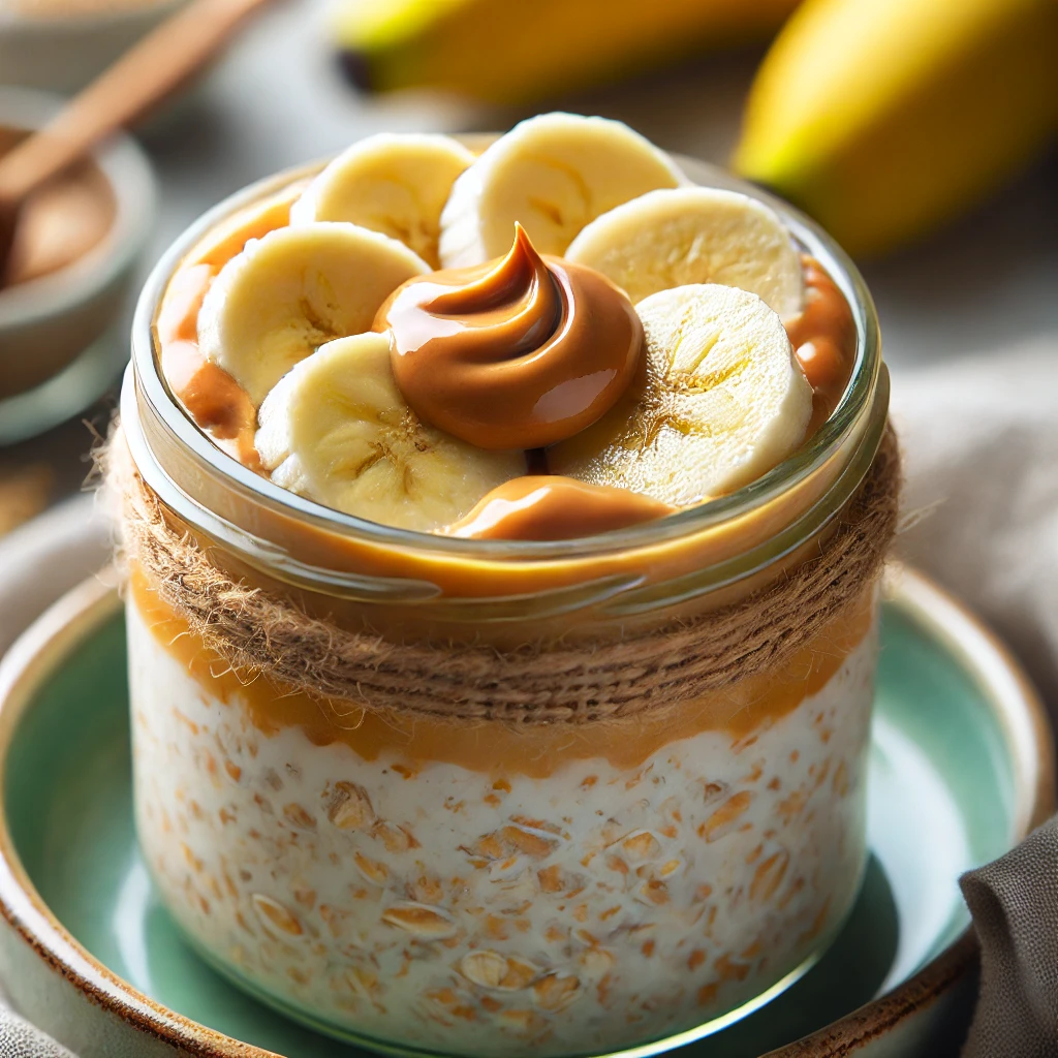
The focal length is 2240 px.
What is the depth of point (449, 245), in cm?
28.0
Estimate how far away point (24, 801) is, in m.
0.318
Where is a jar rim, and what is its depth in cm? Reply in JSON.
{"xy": [514, 552], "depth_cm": 23.7}
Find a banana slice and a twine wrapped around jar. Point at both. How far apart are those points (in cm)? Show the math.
Banana slice: at (370, 442), depth ≈ 25.4 cm
Twine wrapped around jar: at (523, 668), depth ≈ 24.6 cm
Gap in the image plane ≈ 3.1 cm
Depth gap = 25.4 − 24.6 = 0.8 cm
Total distance = √(gap in the image plane² + depth gap²) = √(3.1² + 0.8²) = 3.2 cm
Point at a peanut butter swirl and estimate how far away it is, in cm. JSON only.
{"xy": [512, 347], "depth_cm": 25.5}
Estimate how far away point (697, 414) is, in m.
0.257
